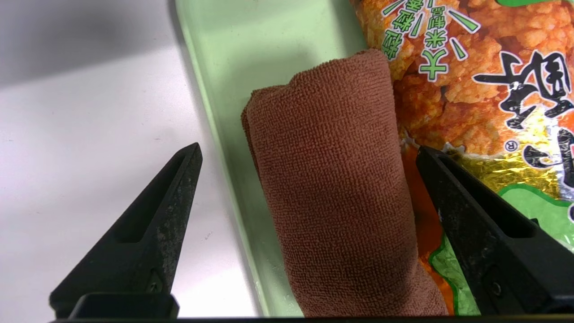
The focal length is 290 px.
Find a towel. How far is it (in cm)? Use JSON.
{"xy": [319, 121], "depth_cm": 10.2}
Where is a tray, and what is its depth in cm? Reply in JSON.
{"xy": [256, 41], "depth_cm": 15.6}
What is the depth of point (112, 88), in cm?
15.5
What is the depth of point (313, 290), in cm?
11.8
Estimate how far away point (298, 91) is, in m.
0.103
